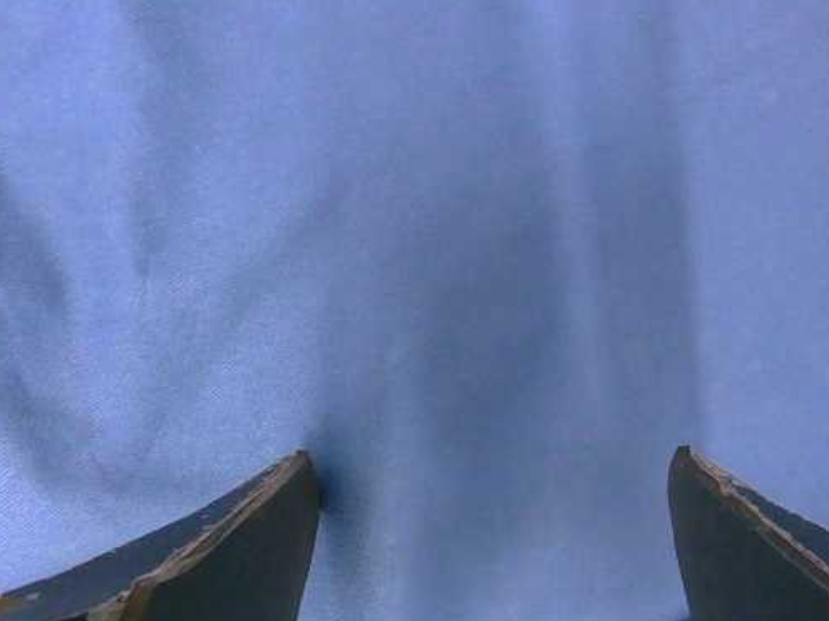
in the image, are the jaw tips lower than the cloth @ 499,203 Yes.
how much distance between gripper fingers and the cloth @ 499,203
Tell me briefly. About 56 millimeters from the cloth @ 499,203.
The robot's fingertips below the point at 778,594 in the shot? No.
